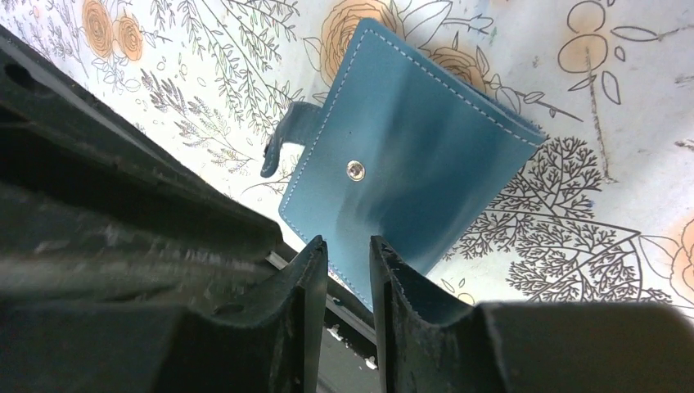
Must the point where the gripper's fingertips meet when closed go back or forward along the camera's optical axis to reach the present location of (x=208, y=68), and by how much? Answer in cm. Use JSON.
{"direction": "forward", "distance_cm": 4.8}

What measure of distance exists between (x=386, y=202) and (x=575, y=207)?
0.218 feet

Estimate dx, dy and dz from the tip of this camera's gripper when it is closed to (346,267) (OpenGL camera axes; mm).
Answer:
(-1, -13, -15)

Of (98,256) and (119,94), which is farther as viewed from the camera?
(119,94)

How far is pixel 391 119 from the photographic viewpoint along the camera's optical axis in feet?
0.423

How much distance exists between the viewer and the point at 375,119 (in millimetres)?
132

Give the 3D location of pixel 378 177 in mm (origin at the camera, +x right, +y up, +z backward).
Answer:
(11, 9, -140)

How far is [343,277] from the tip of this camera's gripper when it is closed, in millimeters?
26

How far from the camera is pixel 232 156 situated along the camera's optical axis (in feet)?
0.686

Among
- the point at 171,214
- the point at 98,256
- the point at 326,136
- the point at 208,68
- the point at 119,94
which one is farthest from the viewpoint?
the point at 119,94

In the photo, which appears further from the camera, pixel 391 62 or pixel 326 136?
pixel 326 136

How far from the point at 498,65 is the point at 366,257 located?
0.091 m

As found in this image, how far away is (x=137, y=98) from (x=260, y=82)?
0.400 feet

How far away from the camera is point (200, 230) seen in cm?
11.0

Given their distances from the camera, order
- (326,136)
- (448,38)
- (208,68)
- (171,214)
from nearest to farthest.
(171,214) → (448,38) → (326,136) → (208,68)

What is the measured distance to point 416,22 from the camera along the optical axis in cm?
13.0

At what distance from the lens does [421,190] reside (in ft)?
0.433

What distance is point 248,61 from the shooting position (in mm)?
180

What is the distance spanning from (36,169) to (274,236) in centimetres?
6.6

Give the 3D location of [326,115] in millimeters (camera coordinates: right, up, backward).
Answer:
(-9, 35, -143)

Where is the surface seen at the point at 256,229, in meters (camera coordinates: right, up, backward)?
(-0.031, -0.010, -0.118)

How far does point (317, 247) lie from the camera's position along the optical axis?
0.131 m

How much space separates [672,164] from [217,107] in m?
0.203

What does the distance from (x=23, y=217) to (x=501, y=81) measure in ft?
0.437

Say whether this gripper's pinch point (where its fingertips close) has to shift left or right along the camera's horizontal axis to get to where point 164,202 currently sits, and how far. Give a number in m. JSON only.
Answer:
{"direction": "left", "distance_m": 0.052}

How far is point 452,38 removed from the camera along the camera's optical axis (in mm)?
125
